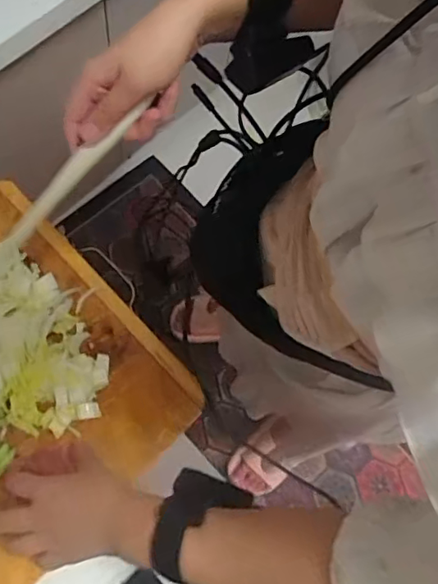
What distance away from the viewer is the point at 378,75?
0.284 m

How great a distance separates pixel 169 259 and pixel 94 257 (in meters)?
0.197

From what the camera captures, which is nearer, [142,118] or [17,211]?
[142,118]

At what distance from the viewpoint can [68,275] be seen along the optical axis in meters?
0.624

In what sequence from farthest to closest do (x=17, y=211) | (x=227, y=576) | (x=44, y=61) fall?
(x=44, y=61), (x=17, y=211), (x=227, y=576)

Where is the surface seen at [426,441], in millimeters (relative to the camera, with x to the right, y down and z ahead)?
(91, 64, 260)

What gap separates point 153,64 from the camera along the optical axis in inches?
14.45

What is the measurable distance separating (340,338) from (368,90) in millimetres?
213

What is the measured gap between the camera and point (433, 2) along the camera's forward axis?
234 millimetres

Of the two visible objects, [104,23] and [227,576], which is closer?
[227,576]

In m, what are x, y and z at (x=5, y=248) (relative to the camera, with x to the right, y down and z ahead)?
(-0.250, -0.051, 0.608)

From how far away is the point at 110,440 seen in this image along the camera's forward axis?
0.573 m

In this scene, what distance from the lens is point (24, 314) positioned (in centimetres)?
59.0

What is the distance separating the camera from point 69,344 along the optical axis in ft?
1.946

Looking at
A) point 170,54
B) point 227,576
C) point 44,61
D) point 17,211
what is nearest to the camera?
point 170,54

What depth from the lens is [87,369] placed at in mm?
590

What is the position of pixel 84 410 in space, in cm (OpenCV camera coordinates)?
(-14.3, 12.2, 57.8)

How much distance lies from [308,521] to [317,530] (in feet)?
0.033

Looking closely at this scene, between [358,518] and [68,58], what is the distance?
29.74 inches

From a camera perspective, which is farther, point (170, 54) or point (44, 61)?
point (44, 61)

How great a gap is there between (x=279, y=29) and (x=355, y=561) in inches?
14.51

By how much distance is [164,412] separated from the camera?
598 mm

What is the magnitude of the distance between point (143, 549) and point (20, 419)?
0.199 m
